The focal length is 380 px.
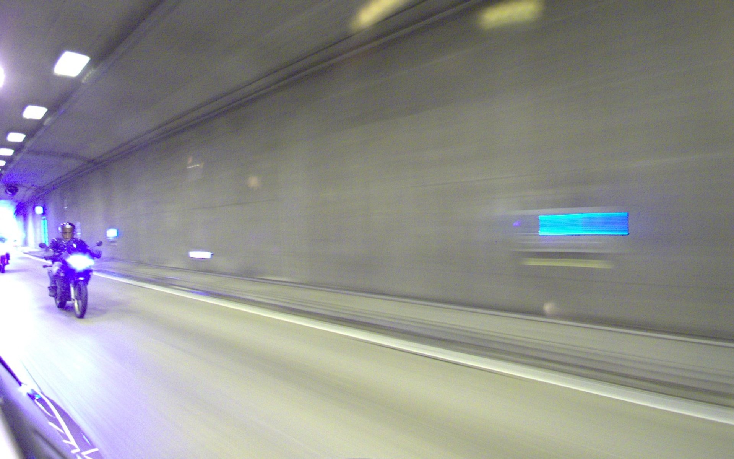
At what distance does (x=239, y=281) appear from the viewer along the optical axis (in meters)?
10.5

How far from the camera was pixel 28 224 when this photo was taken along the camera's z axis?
4251cm

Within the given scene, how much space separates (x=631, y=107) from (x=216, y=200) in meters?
10.2

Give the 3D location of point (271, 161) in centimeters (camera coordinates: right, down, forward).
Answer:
(-223, -159, 943)

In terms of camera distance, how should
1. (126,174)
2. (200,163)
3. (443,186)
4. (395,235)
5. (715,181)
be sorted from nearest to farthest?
(715,181)
(443,186)
(395,235)
(200,163)
(126,174)

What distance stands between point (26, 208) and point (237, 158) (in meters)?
46.6

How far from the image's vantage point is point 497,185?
5.79 m

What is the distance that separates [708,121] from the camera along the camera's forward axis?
4204 millimetres

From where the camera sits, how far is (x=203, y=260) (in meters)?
12.2

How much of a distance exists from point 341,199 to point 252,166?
341 centimetres

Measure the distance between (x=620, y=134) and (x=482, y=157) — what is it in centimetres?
179

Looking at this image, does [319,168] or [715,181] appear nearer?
[715,181]

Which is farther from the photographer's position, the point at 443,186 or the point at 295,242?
the point at 295,242

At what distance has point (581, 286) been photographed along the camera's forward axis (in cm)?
510

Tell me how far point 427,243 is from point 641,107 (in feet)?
11.3

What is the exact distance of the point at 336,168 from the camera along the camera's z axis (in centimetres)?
801

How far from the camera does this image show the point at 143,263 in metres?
15.6

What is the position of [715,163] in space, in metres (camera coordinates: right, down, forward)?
(3.89, -0.69, 4.19)

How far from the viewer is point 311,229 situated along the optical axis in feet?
28.2

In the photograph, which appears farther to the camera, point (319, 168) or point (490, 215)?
point (319, 168)

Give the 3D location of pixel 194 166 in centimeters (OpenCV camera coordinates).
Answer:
(-537, -194, 1228)

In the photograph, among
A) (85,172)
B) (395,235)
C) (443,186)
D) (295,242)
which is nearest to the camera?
(443,186)

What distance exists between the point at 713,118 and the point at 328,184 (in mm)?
6072
